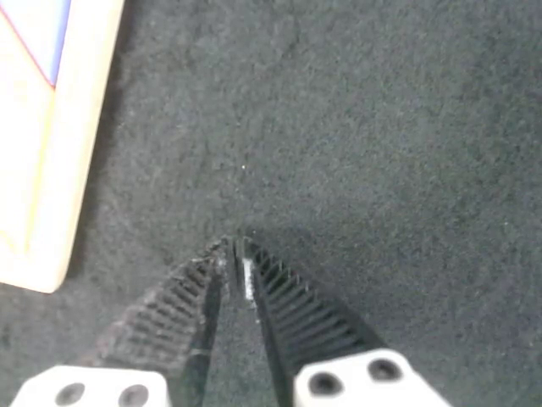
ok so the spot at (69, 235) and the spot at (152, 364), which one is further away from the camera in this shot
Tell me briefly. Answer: Looks like the spot at (69, 235).
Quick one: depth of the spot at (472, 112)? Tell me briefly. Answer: It's roughly 117 millimetres from the lens.
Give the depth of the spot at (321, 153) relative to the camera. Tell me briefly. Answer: Its depth is about 118 millimetres.
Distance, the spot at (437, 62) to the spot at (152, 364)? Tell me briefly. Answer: ~110 millimetres
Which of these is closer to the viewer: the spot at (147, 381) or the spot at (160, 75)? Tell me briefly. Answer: The nearer one is the spot at (147, 381).
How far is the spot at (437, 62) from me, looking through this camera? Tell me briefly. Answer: I'd say 114 millimetres.
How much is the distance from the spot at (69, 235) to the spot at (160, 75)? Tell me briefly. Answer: Approximately 54 millimetres.
